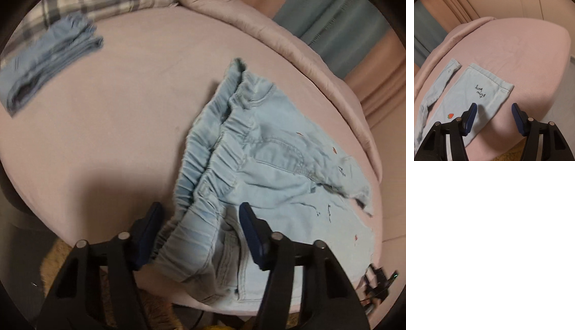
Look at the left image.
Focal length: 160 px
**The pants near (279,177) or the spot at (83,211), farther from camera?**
the pants near (279,177)

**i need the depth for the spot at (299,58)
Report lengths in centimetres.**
42.0 cm

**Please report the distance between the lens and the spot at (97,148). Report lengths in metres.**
0.125 m

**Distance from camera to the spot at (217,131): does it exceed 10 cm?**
yep

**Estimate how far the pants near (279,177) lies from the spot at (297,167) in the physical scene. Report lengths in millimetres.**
35 mm

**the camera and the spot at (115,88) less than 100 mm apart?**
nope

